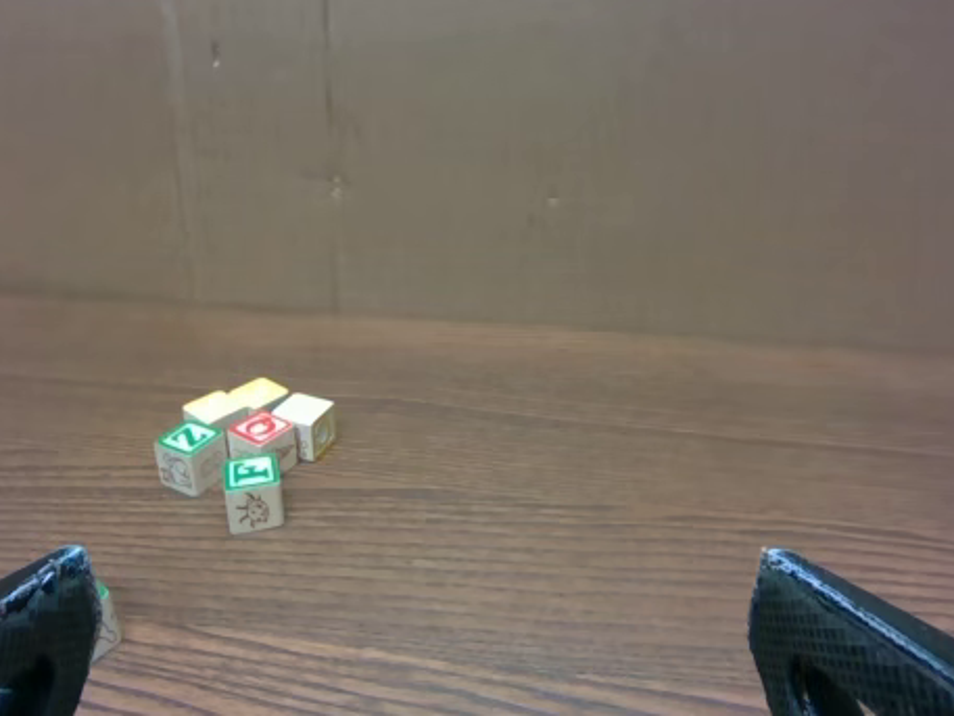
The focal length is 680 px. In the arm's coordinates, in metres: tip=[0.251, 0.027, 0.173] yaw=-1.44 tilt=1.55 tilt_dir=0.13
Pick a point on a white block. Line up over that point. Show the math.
White block: at (191, 447)
Spot straight below the gripper: below the image
Error right in the image ≈ -0.136 m
Error up in the image ≈ 0.258 m
Image right, in the arm's axes = (cos(yaw), sin(yaw)) = (cos(-1.44), sin(-1.44)) = (0.130, -0.991)
Image up, in the arm's axes = (-sin(yaw), cos(yaw)) = (0.991, 0.130)
Move = error right × image right + error up × image up = -0.136 × (0.130, -0.991) + 0.258 × (0.991, 0.130) = (0.238, 0.168) m
New position = tip + move = (0.251, 0.027) + (0.238, 0.168) = (0.489, 0.195) m
Distance to move = √(0.238² + 0.168²) = 0.291 m
Already lined up (within 0.02 m)? 0.291 ≥ 0.02, so no
